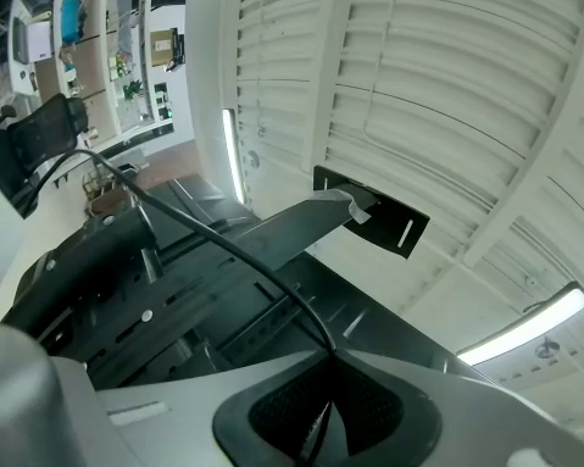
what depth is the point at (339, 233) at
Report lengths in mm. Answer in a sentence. The camera is separated from the point at (339, 233) by 2054 millimetres.
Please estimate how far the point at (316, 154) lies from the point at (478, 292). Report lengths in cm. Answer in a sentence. From the point at (316, 154) to the point at (478, 292) it is 175.1 centimetres.
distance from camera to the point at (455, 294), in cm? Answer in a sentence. Relative to the camera, the point at (455, 294) sits at a depth of 103.2 centimetres.
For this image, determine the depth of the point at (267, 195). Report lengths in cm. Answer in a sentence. The point at (267, 195) sits 248.2 centimetres from the camera.
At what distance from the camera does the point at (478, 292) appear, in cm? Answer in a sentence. The point at (478, 292) sits 86.4 centimetres from the camera.
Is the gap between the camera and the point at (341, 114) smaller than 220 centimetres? yes
